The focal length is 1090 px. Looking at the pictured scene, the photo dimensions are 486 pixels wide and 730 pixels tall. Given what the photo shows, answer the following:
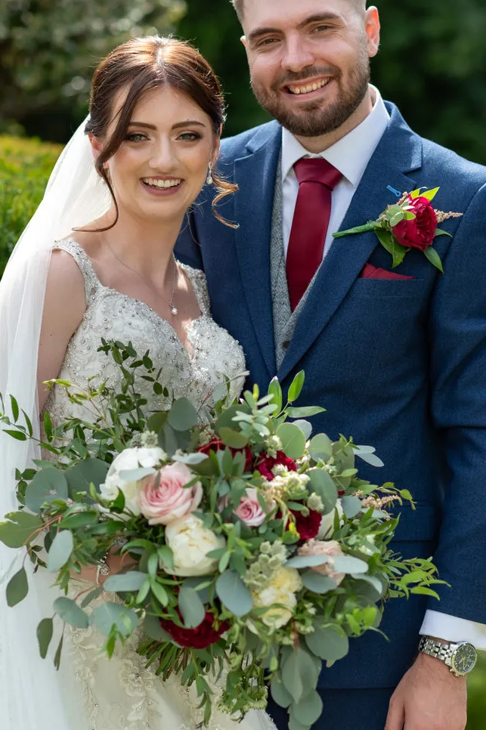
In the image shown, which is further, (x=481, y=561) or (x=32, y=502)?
(x=481, y=561)

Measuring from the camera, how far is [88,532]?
217 cm

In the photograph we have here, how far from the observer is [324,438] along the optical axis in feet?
7.67

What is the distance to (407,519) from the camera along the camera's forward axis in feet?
9.39

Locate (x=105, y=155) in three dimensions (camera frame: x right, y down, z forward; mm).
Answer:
(-355, -541, 2785)

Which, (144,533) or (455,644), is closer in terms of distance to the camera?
(144,533)

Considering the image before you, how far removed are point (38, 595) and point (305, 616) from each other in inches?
28.6

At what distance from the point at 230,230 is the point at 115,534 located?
122 cm

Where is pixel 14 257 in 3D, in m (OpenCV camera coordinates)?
(-0.58, -0.28, 2.76)

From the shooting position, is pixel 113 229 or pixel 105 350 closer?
pixel 105 350

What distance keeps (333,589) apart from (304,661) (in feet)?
0.50

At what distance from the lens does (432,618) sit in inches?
110

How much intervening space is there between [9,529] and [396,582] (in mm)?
825

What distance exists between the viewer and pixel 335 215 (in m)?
3.01

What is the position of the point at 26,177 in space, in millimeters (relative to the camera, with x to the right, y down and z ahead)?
(-809, -698, 4024)

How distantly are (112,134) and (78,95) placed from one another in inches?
162

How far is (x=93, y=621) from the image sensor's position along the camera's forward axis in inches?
84.3

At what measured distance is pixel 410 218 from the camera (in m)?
2.79

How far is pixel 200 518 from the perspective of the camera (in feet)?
6.95

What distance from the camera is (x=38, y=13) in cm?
661

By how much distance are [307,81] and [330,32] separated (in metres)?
0.15
